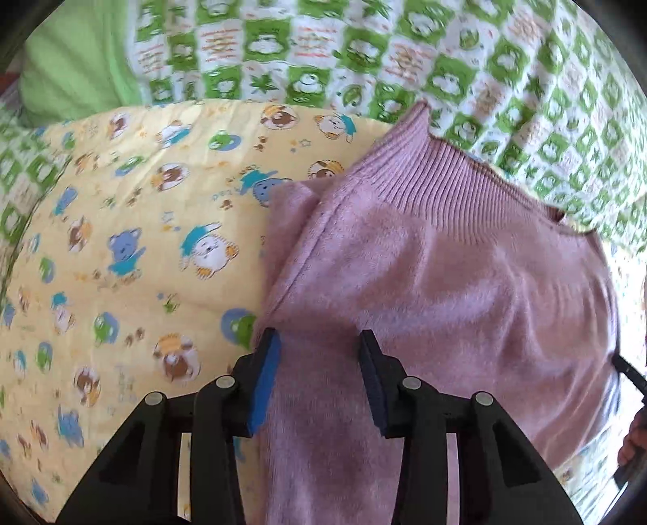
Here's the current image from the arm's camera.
Measured from the camera, point x=530, y=217 is 0.179 m away.
Along the camera's viewing axis, point x=530, y=225 is 0.173 m out.
In this image, the depth of point x=466, y=243 is roughly 0.153 m.
